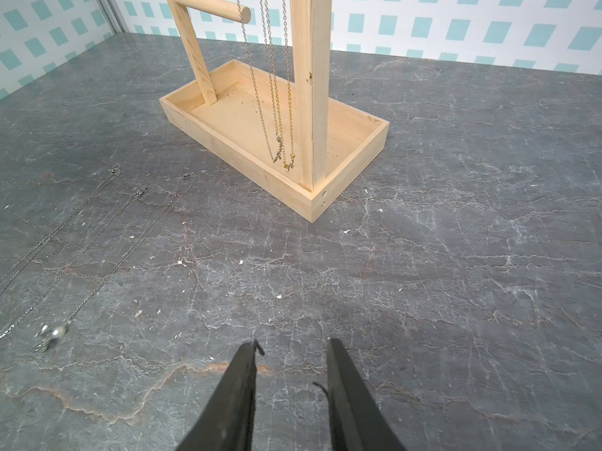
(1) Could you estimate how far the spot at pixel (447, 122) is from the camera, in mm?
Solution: 380 mm from the camera.
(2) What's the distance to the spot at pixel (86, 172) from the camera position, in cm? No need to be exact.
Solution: 35 cm, roughly.
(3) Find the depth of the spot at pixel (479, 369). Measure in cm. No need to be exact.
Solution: The spot at pixel (479, 369) sits about 21 cm away.
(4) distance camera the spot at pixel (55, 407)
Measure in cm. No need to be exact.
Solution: 20 cm, roughly.
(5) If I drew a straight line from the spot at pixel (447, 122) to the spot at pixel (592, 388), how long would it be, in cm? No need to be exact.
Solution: Somewhere around 31 cm.
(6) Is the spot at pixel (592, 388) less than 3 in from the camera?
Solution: No.
